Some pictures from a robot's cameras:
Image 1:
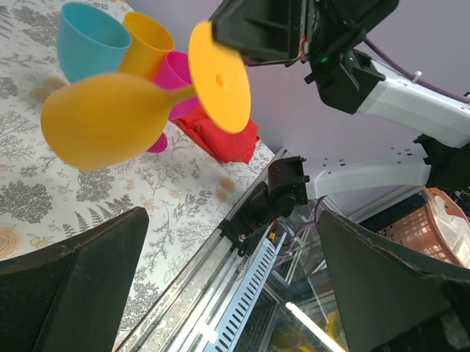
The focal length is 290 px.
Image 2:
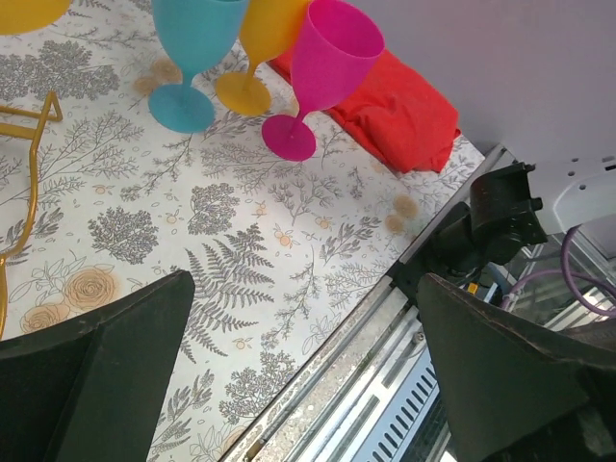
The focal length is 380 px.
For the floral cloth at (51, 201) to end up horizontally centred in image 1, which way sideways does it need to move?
Right
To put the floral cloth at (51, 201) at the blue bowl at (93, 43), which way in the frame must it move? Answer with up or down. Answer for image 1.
Up
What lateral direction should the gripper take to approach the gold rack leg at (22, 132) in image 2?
Left
